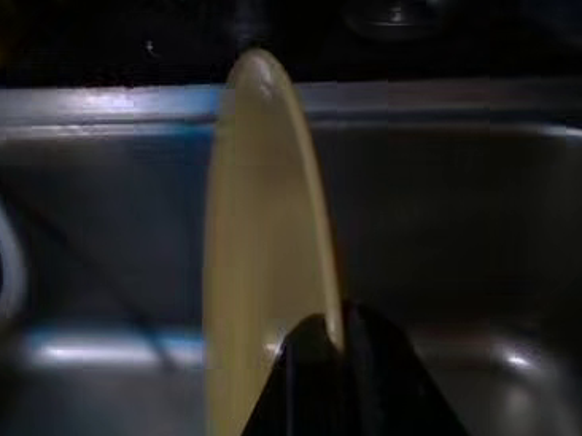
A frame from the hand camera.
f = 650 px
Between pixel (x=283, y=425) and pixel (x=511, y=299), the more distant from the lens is pixel (x=511, y=299).
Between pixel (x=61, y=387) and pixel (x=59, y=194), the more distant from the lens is pixel (x=61, y=387).
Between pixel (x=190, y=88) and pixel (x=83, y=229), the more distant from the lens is pixel (x=83, y=229).
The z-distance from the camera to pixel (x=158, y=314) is 427 mm.
